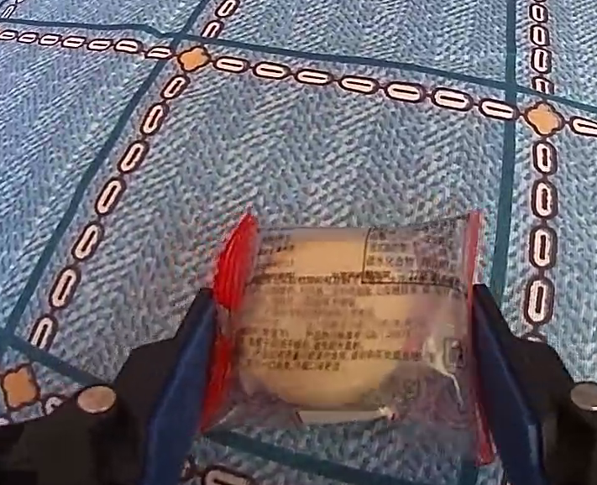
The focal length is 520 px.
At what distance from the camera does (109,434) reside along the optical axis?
0.245 feet

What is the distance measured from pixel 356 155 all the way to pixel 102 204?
0.262ft

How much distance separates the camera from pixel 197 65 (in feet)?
0.590

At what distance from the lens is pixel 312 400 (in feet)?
0.338

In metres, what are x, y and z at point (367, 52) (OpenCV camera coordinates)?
(0.024, -0.067, 0.173)

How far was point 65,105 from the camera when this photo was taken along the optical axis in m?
0.176

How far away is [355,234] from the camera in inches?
4.64

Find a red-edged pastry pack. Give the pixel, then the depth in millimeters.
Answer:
(356,325), 107 millimeters

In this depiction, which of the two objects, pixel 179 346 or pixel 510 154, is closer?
pixel 179 346

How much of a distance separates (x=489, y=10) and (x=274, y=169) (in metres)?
0.115

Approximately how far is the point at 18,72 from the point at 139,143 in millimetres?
83

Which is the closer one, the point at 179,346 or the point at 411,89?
the point at 179,346

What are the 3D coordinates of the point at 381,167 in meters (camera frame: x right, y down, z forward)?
(0.024, -0.022, 0.149)

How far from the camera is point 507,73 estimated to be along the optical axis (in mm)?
165

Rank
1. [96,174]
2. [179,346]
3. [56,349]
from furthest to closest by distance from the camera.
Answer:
[96,174] > [56,349] > [179,346]

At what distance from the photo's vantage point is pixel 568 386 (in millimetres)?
79

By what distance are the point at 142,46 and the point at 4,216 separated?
0.281 feet

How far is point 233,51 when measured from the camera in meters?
0.182
